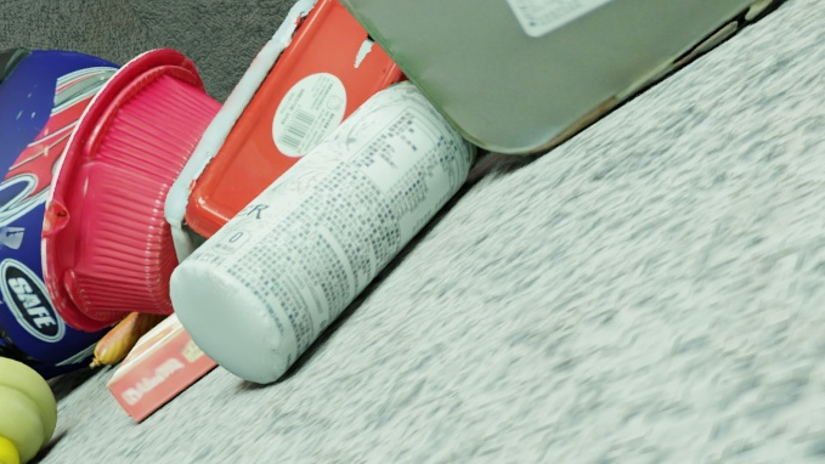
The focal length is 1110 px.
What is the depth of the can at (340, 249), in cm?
46.8
